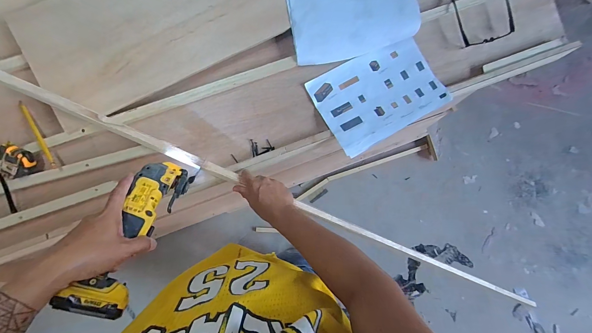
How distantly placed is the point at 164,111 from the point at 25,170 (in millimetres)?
312

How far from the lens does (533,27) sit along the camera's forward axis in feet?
2.177

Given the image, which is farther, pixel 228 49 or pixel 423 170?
pixel 423 170

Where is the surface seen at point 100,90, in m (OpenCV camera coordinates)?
(-0.432, -0.169, 0.566)

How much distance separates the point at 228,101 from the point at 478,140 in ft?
4.555

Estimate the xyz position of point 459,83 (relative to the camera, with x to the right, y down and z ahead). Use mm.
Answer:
(401, -202, 628)

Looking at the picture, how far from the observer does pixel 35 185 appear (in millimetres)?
579

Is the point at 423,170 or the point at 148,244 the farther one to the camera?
the point at 423,170

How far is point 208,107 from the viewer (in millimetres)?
614

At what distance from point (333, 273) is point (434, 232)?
115.3 centimetres

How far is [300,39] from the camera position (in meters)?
0.594

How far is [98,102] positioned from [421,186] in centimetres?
140.3

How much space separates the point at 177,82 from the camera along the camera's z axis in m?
0.593

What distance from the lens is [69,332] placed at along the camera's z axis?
47.07 inches

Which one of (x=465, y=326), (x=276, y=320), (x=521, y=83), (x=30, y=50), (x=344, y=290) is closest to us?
(x=276, y=320)

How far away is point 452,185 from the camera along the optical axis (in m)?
1.383

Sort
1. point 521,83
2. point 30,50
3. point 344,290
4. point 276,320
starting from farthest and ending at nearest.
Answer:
point 521,83, point 30,50, point 344,290, point 276,320

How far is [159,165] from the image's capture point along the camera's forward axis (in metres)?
0.488

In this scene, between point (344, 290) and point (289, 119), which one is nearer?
point (344, 290)

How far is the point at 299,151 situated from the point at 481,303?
133.7 centimetres

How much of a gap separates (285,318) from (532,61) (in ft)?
2.711

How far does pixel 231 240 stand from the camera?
4.351 ft

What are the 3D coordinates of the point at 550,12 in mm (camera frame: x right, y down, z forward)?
(648, -392, 652)
